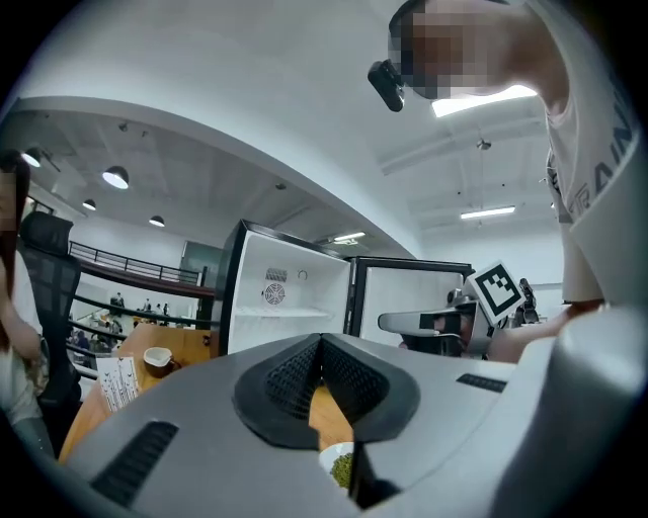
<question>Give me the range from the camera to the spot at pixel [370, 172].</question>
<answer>It's 243.0 centimeters away.</answer>
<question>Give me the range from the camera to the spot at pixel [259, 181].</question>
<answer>It's 261.1 centimeters away.</answer>
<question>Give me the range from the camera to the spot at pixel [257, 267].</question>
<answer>It's 53.2 centimeters away.</answer>
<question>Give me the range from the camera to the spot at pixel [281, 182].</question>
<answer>It's 267.3 centimeters away.</answer>
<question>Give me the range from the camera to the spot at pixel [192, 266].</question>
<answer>It's 363.0 centimeters away.</answer>
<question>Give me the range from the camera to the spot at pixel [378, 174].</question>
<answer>It's 262.6 centimeters away.</answer>
